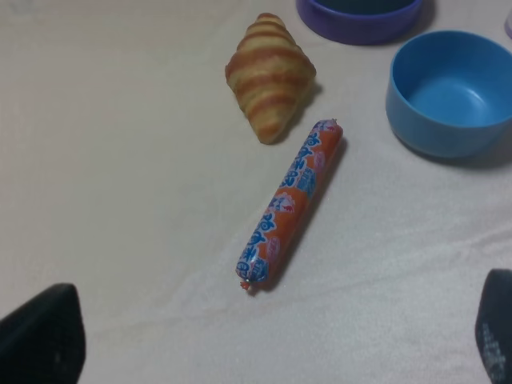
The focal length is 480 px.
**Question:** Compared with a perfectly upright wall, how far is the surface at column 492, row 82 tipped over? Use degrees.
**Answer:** about 14 deg

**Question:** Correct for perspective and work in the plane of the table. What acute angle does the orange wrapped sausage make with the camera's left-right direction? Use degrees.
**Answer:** about 64 deg

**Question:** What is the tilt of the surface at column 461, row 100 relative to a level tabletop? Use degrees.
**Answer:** about 7 deg

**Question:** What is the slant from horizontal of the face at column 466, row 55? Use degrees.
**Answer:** about 80 deg

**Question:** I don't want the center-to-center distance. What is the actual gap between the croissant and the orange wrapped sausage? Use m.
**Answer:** about 0.027 metres

